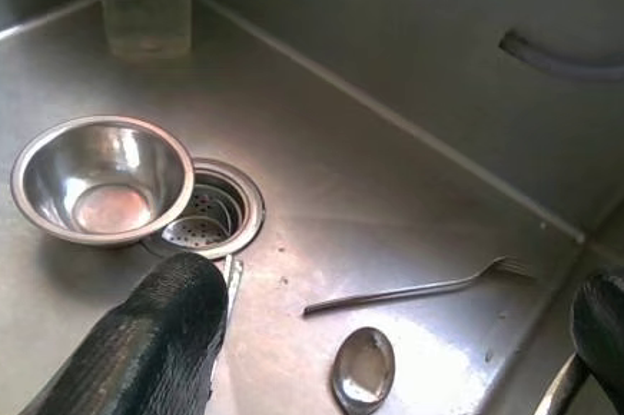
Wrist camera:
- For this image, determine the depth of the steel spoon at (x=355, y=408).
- Estimated at 14.7 inches.
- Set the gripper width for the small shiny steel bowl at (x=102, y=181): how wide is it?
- Around 4.8 inches, I'd say.
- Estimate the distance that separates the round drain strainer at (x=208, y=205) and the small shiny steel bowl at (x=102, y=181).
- The distance is about 3.2 inches.
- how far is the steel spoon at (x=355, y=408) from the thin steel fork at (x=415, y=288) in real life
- Approximately 4.3 inches.
